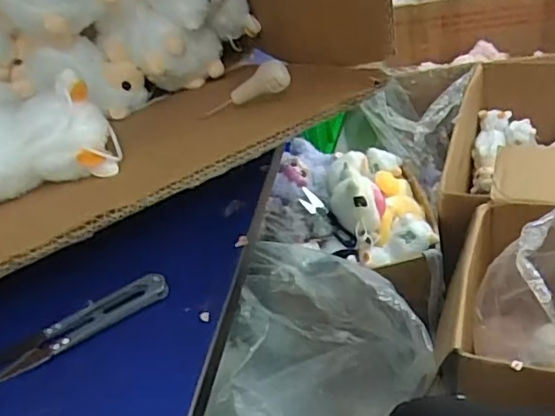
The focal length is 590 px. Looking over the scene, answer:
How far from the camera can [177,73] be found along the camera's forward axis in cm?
54.6

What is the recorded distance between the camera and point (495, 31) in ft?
5.154

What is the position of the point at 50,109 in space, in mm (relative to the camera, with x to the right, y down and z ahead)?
(-142, -62, 398)

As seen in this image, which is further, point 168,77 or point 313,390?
point 313,390

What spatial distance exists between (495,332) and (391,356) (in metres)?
0.174

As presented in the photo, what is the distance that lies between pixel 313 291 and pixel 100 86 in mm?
367

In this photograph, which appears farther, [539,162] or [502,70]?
[502,70]

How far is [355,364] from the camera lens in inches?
31.29

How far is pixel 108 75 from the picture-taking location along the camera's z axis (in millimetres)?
548

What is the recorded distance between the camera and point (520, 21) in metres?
1.561

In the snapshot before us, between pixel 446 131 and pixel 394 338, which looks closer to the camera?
pixel 394 338

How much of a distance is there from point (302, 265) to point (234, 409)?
0.674 ft

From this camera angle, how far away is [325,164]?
0.958 metres

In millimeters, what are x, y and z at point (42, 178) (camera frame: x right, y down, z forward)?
(-152, -18, 411)

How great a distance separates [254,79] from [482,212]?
0.482 meters

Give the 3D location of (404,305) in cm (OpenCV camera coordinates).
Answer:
(15.3, 11.7, 68.7)

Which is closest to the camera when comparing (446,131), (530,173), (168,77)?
(168,77)

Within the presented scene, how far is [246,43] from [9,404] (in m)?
0.398

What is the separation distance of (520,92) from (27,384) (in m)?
1.081

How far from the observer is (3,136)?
39.3 centimetres

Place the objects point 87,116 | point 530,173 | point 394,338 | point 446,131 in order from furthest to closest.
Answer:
point 446,131, point 530,173, point 394,338, point 87,116

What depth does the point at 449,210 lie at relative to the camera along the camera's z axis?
80.3 cm

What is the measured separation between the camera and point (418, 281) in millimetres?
808
